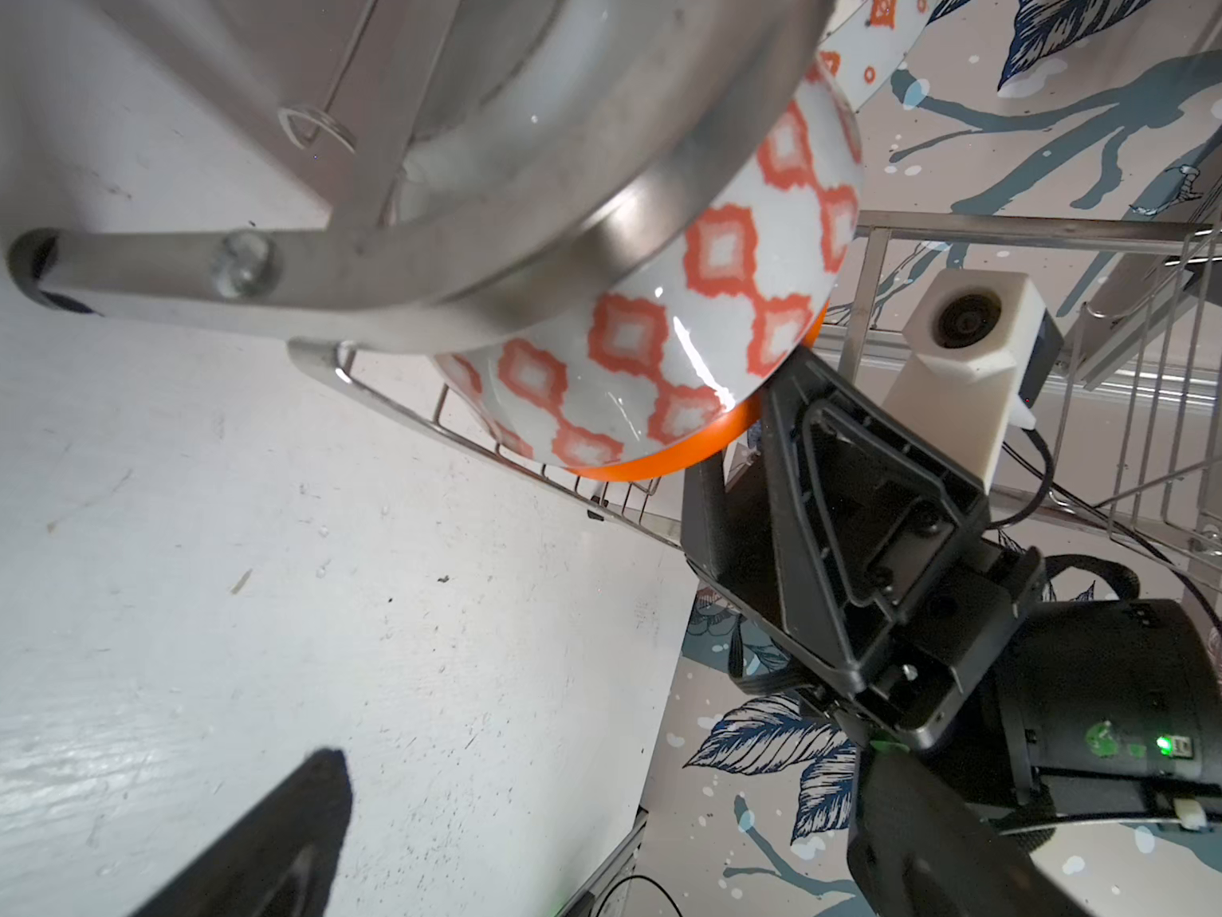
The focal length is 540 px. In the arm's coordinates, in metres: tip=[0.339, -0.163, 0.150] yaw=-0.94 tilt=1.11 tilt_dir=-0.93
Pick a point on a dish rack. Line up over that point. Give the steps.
Dish rack: at (1206, 523)
Going straight down, the gripper lands at: (148, 558)
Error right in the image ≈ 0.271 m
Error up in the image ≈ -0.052 m (as if seen from straight overhead; perspective puts the point's pixel above the landing spot)
Image right, in the arm's axes = (cos(yaw), sin(yaw)) = (cos(-0.94), sin(-0.94)) = (0.590, -0.808)
Image up, in the arm's axes = (-sin(yaw), cos(yaw)) = (0.808, 0.590)
Move = error right × image right + error up × image up = 0.271 × (0.590, -0.808) + (-0.052) × (0.808, 0.590) = (0.118, -0.250) m
New position = tip + move = (0.339, -0.163) + (0.118, -0.250) = (0.457, -0.413) m
Length of the move = √(0.118² + (-0.250)²) = 0.276 m
Lined up already (within 0.02 m)? 0.276 ≥ 0.02, so no
